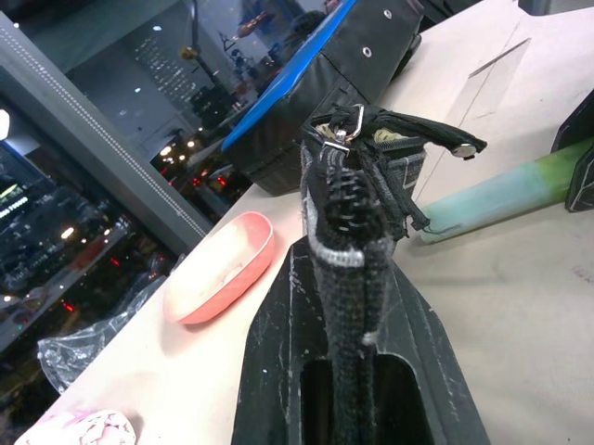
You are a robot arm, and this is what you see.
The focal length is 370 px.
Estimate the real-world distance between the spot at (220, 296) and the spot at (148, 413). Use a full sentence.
From the spot at (220, 296) to the spot at (148, 413) it is 12.8 cm.
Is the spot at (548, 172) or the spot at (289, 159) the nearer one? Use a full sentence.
Depth-wise, of the spot at (548, 172) and the spot at (289, 159), the nearer is the spot at (548, 172).
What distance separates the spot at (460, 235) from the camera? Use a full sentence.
From the look of it, the spot at (460, 235) is 24.3 cm from the camera.
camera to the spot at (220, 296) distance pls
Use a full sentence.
The spot at (220, 296) has a depth from the camera of 37.3 cm.
